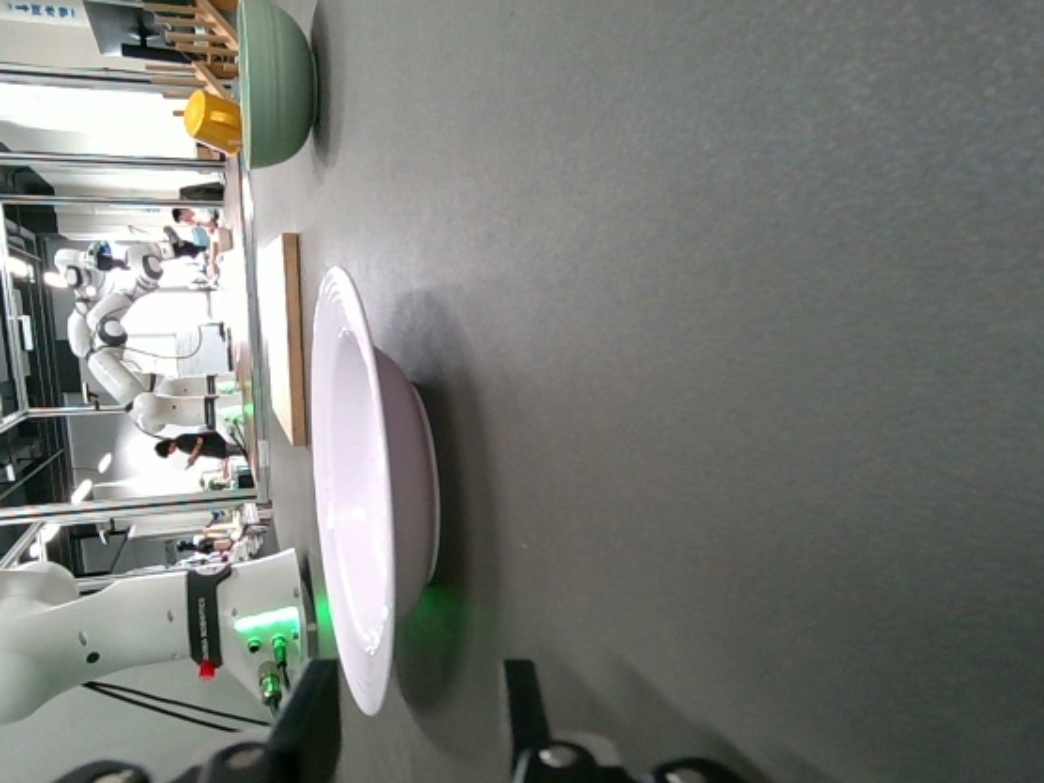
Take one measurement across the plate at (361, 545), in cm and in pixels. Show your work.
Physical size: about 14.5 cm
Opposite edges: (362, 302), (390, 669)
Apparent size = sqrt((390 - 362)^2 + (669 - 302)^2) = 368 px
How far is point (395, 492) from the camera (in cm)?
27.7
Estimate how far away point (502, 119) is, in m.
0.23
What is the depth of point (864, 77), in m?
0.10
